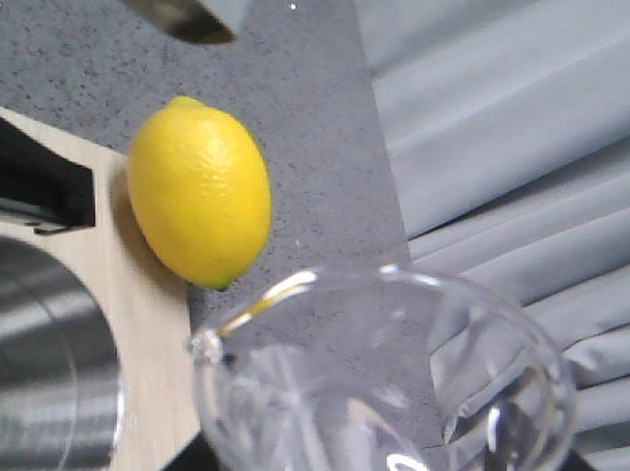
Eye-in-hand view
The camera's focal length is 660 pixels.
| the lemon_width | 6 cm. |
